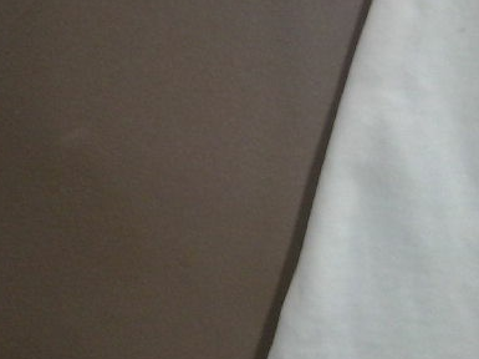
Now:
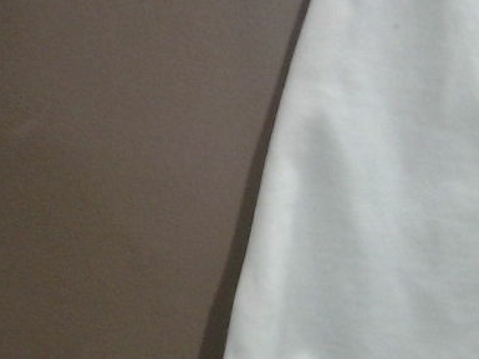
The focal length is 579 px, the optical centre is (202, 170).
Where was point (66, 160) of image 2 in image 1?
[116, 170]
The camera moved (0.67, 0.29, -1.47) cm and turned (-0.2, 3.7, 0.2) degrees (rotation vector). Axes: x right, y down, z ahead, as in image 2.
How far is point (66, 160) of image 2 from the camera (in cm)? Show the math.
In image 1: (116, 170)
Lens distortion: small
With the camera's turn undone = (116, 170) rotated by (0.2, -3.7, -0.2) degrees = (77, 168)
Disparity in x = 77 − 66 = 11 px
Pixels from centre = 77 − 202 = -125 px
Depth = (focal length × move right − pixels from centre × move ahead) / disparity = (579 × 0.67 − (-125) × (-1.47)) / 11 = (387.93 − 183.75) / 11 = 204.18 / 11 = 18.6 cm
